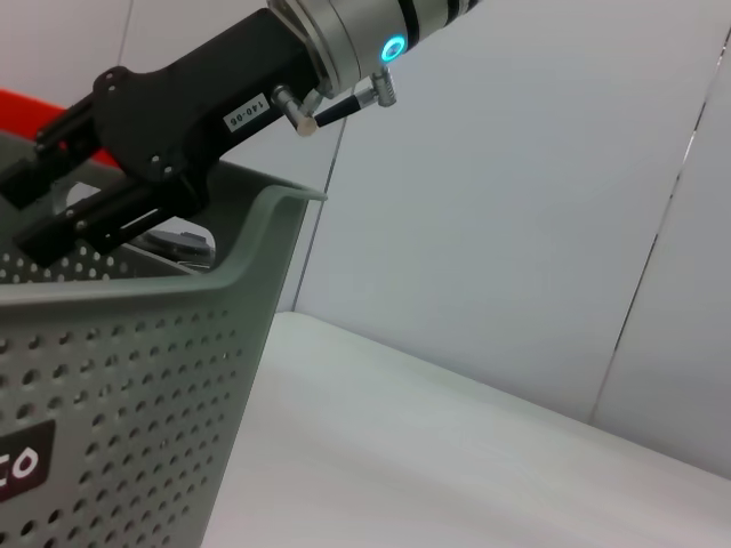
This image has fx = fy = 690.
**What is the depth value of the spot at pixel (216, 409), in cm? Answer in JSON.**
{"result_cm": 29.7}

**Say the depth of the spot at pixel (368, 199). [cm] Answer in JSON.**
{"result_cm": 85.6}

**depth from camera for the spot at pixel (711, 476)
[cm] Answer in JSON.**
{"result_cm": 71.8}

